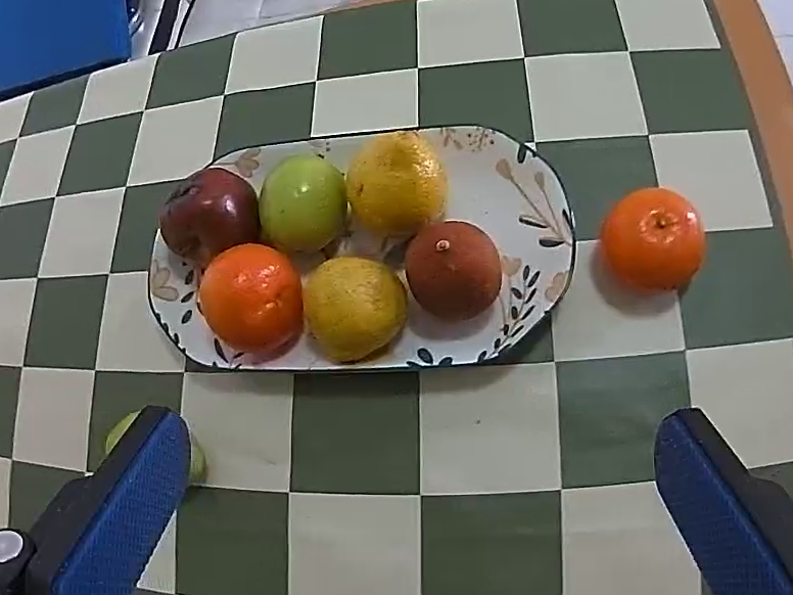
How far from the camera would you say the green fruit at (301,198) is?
That's 36.5 cm.

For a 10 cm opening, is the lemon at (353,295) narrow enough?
Yes.

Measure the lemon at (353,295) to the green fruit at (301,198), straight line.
It comes to 7.3 cm.

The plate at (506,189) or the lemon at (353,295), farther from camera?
It's the plate.

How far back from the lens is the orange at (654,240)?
Looks like 32.7 cm.

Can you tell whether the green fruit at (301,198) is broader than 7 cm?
No.

